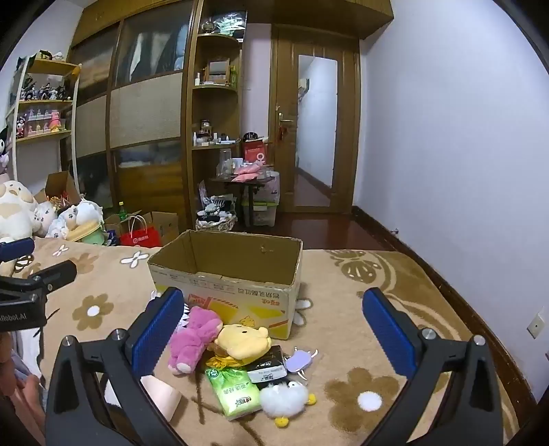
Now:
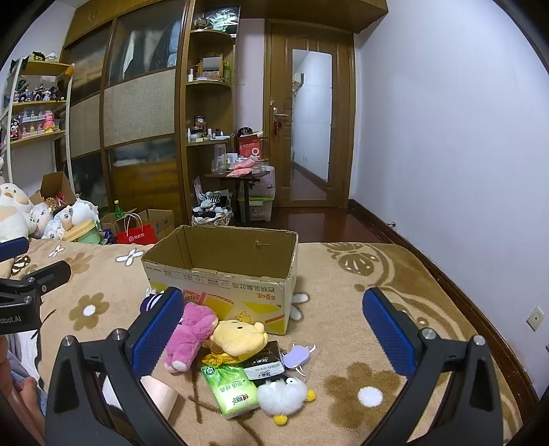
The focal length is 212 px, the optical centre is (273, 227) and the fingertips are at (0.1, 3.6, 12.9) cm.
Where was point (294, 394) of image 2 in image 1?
[296, 397]
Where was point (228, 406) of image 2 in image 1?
[231, 407]
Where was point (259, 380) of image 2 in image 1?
[262, 384]
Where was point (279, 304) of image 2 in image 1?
[283, 310]
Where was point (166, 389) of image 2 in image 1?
[170, 391]
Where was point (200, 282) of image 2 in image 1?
[205, 287]
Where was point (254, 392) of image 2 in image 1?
[257, 395]
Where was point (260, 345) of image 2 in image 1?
[264, 349]
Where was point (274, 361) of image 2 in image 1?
[277, 364]
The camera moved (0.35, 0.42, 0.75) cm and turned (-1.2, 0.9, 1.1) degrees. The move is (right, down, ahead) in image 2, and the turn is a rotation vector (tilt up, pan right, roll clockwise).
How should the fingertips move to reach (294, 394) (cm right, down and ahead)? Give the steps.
Same point in image 1: (296, 397)
Lens distortion: too large to triangulate
Depth: about 17.9 cm
Right of the camera: about 2.3 cm
Down from the camera: about 18.3 cm
From the fingertips = (right, down, depth) - fingertips = (2.3, 18.3, 17.9) - (0.1, 3.6, 12.9) = (2.2, 14.7, 5.0) cm
If I closed now, would that point be between the fingertips? no
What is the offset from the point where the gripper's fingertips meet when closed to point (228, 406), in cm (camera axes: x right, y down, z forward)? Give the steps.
Same point in image 1: (231, 407)
Lens distortion: too large to triangulate
Depth: about 17.3 cm
Right of the camera: about -5.1 cm
Down from the camera: about 20.3 cm
From the fingertips = (right, down, depth) - fingertips = (-5.1, 20.3, 17.3) - (0.1, 3.6, 12.9) = (-5.2, 16.7, 4.4) cm
If I closed now, would that point be between the fingertips? no
